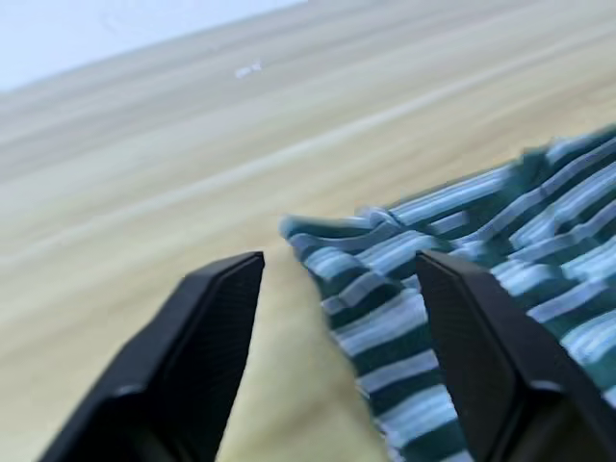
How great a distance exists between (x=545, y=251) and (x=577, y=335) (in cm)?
5.2

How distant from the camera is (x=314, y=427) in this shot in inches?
5.23

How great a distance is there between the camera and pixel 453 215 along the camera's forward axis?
20.1 cm

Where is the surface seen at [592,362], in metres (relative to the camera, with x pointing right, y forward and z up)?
(0.129, 0.134, -0.054)

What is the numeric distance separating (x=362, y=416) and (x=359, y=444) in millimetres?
11

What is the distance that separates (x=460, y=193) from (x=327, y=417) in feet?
0.567

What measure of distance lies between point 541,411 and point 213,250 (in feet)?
0.655

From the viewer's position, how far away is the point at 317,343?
0.158 m

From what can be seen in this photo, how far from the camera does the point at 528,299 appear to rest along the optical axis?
154mm

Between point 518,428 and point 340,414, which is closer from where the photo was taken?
point 518,428

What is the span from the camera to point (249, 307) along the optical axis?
0.286 ft

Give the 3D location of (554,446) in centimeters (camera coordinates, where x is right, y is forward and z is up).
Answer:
(3.8, 4.5, -3.1)

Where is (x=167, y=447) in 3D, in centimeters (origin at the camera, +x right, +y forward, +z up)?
(-2.7, 5.4, -3.7)

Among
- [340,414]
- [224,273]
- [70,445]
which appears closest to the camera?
[70,445]

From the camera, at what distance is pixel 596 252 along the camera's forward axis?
0.168m

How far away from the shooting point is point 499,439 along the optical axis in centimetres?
5.6

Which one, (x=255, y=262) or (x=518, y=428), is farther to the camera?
(x=255, y=262)

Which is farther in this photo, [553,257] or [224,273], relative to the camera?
[553,257]

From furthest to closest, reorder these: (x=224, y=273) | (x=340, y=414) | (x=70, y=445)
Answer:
1. (x=340, y=414)
2. (x=224, y=273)
3. (x=70, y=445)

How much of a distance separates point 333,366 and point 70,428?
0.121m

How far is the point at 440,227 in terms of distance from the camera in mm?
195

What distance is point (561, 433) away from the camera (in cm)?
4.3

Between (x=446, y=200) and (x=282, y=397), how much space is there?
16.8cm
